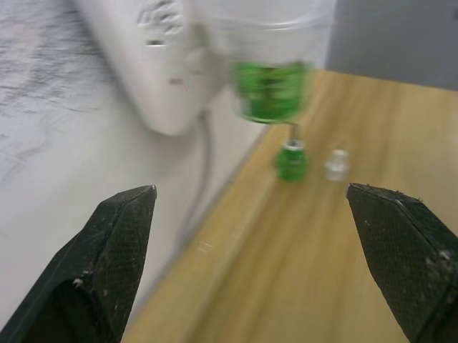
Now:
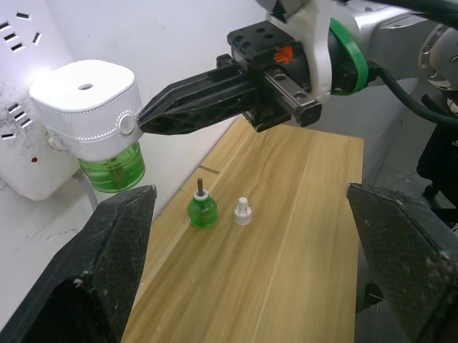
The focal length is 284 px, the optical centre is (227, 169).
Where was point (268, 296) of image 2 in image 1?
hidden
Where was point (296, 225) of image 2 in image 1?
[395, 182]
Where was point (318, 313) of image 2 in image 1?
hidden
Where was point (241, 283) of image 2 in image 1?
[341, 239]
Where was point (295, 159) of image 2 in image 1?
[383, 113]
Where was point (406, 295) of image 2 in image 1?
on the gripper
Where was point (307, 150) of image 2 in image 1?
[394, 104]
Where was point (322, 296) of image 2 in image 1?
hidden
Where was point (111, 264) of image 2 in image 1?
on the gripper
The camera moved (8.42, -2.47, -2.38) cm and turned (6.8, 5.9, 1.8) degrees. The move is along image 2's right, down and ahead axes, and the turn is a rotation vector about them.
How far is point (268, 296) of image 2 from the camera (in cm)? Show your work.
Match in image 1: hidden, so can't triangulate
Depth ~ 33.3 cm
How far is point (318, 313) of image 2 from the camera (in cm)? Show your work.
Match in image 1: hidden, so can't triangulate
Depth ~ 31.5 cm
